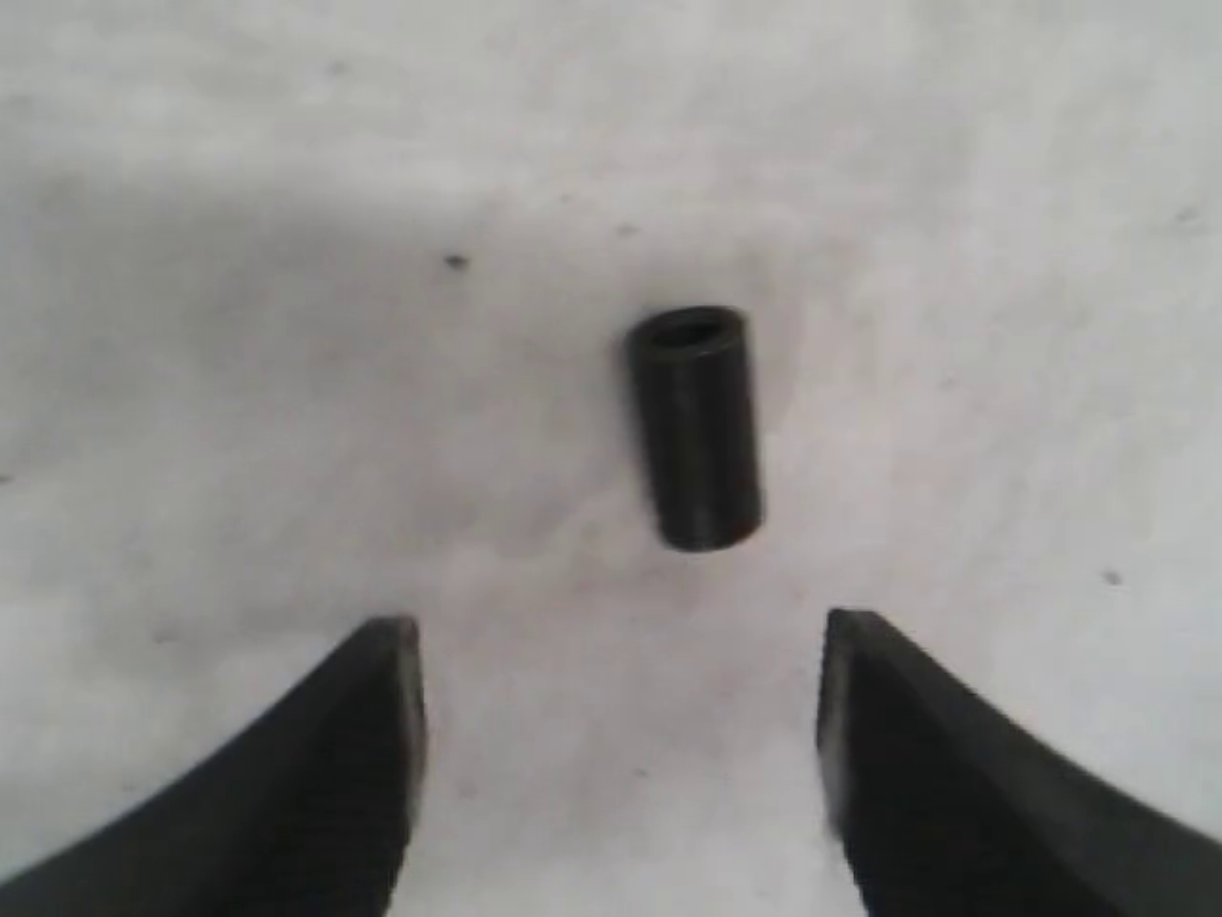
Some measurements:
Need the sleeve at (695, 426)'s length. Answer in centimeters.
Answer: 3.7 centimeters
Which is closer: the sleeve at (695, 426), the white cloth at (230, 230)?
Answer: The white cloth
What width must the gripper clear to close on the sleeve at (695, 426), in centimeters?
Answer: 1.8 centimeters
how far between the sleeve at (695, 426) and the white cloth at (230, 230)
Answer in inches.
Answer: 2.6 inches
